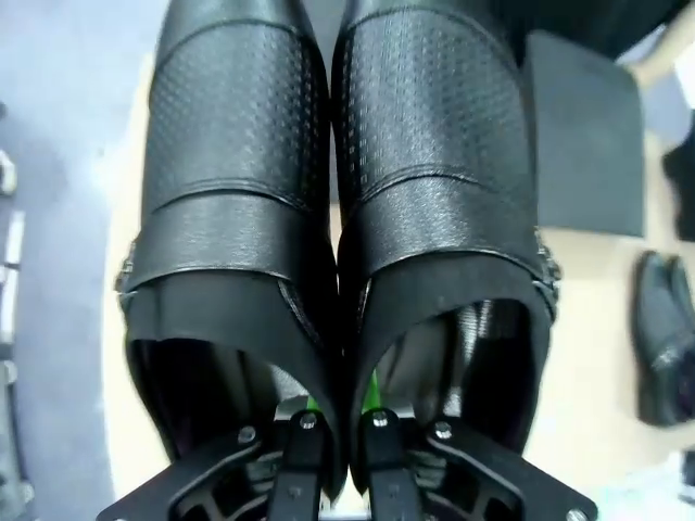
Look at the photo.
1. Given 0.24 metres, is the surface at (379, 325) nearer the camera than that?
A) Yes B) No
A)
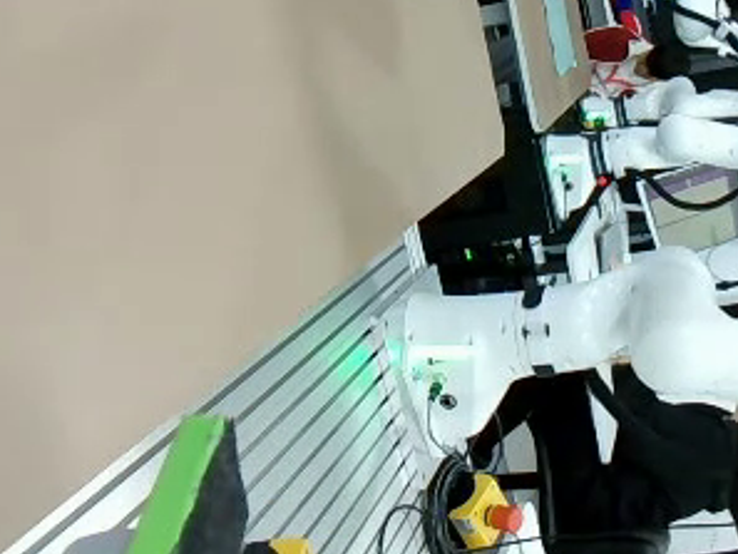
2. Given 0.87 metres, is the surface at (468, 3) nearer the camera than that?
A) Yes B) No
B)
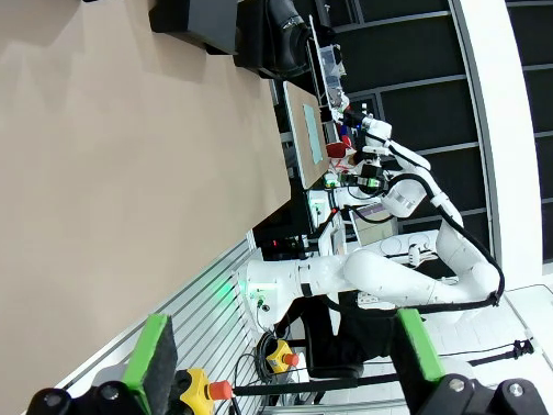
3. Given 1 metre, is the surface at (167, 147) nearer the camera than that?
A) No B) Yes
B)
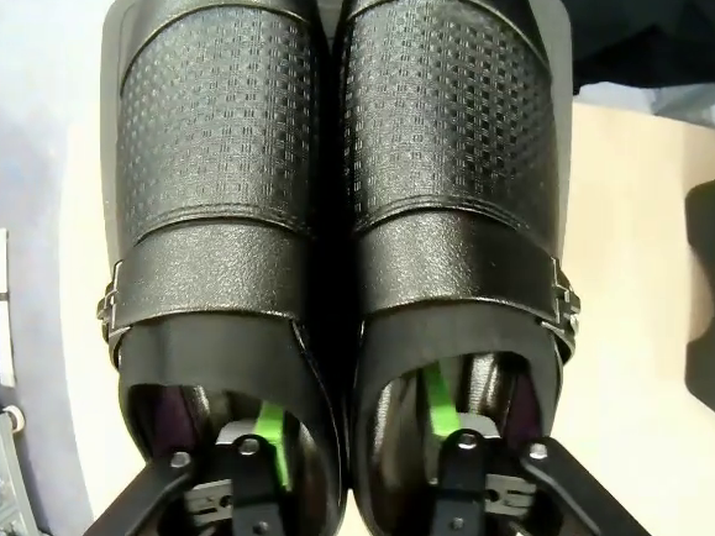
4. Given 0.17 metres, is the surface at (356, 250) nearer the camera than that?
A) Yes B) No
A)
